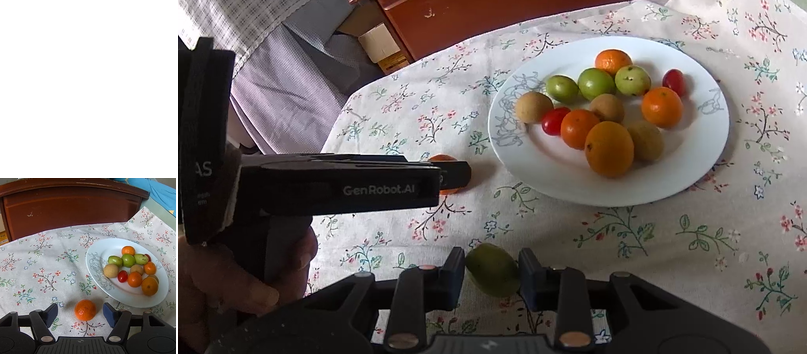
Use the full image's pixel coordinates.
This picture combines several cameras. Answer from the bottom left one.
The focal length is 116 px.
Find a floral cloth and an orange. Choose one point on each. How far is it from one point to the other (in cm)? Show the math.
Floral cloth: at (26, 271), depth ~ 21.6 cm
Orange: at (85, 310), depth ~ 15.0 cm
Difference across the image ~ 12.8 cm
Depth difference = 21.6 - 15.0 = 6.6 cm
Total distance = sqrt(difference across the image**2 + depth difference**2) = sqrt(12.8**2 + 6.6**2) = 14.4 cm
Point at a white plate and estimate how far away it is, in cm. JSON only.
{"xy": [96, 251], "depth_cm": 25.5}
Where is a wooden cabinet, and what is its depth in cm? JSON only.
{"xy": [68, 206], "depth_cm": 26.1}
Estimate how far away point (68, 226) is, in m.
0.31
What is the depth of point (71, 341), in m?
0.06
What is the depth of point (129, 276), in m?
0.20
